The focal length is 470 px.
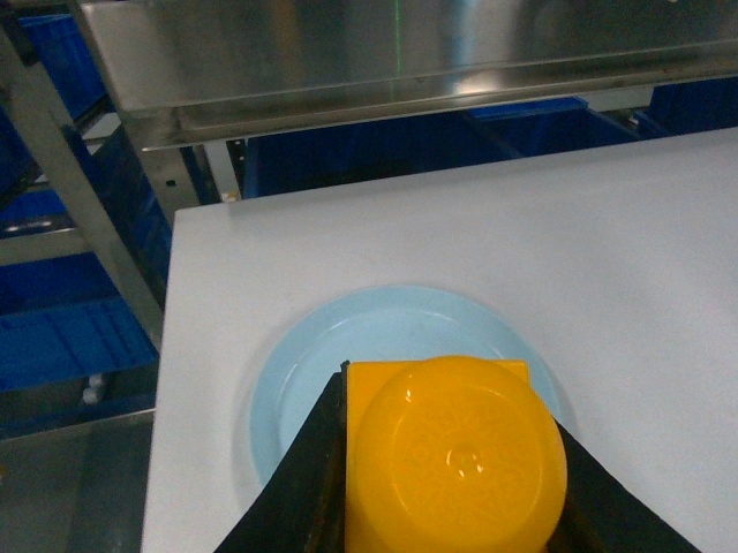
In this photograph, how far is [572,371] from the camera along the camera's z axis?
0.31 meters

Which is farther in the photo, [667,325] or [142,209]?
[142,209]

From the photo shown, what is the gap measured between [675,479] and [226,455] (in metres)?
0.25

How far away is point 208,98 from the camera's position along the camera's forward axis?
335 mm

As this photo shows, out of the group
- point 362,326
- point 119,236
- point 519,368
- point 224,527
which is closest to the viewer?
point 519,368

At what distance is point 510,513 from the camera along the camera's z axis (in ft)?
0.20

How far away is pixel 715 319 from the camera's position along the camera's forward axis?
1.105ft

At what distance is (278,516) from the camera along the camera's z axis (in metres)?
0.06

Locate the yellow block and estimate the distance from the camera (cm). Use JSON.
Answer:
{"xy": [456, 456], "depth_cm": 6.3}

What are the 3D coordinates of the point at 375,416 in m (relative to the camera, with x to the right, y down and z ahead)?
(0.000, 0.019, 0.068)

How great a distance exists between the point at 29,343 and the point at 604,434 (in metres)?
0.86

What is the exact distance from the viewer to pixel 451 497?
61 mm

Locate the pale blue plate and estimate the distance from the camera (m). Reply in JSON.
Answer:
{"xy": [382, 335], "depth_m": 0.319}

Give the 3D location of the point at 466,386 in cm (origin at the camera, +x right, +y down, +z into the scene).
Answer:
(1.3, 1.4, 6.7)

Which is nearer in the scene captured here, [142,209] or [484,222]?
[484,222]

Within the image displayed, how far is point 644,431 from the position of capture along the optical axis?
27.8cm

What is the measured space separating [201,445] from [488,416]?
9.82 inches

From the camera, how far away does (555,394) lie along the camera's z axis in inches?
11.44

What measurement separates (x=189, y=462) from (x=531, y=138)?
3.518 feet
